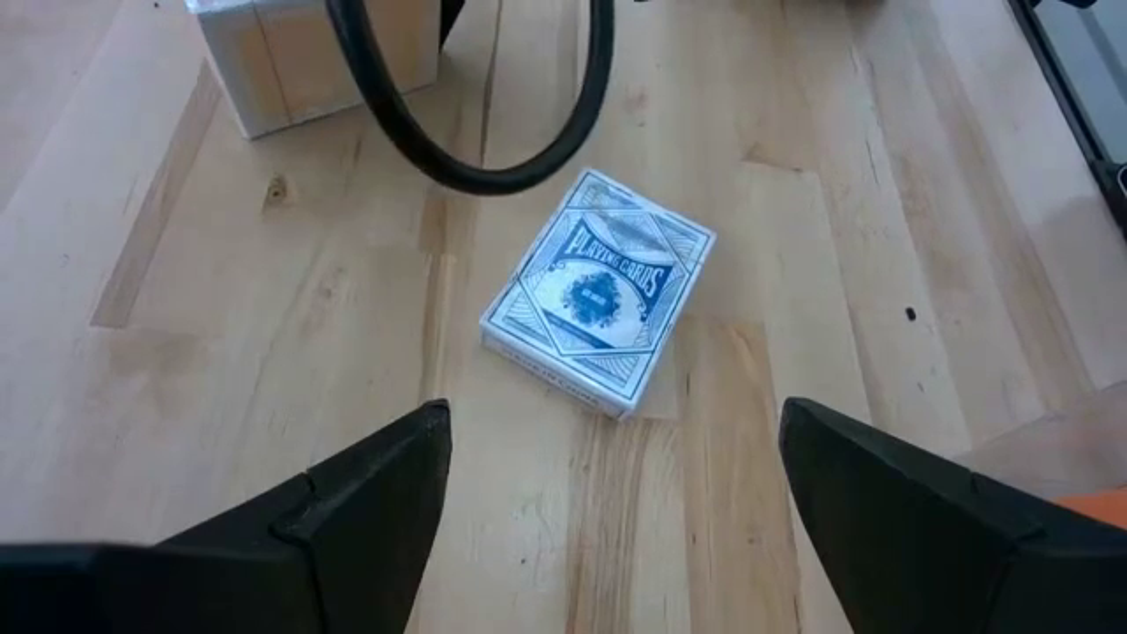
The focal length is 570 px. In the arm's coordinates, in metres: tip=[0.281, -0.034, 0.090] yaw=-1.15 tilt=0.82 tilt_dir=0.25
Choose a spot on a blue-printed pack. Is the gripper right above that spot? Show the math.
Blue-printed pack: pixel (581, 316)
Where the gripper would land: (544, 505)
Error right in the picture ~ 0.011 m
Error up in the picture ~ 0.068 m
Picture right, in the arm's axes = (cos(yaw), sin(yaw)) = (cos(-1.15), sin(-1.15)) = (0.408, -0.913)
Picture up, in the arm's axes = (-sin(yaw), cos(yaw)) = (0.913, 0.408)
Move = error right * picture right + error up * picture up = 0.011 * (0.408, -0.913) + 0.068 * (0.913, 0.408) = (0.067, 0.018) m
New position = tip + move = (0.281, -0.034) + (0.067, 0.018) = (0.348, -0.016) m
Distance to move = sqrt(0.067**2 + 0.018**2) = 0.069 m
Lined up (within 0.02 m)? 0.069 >= 0.02, so no
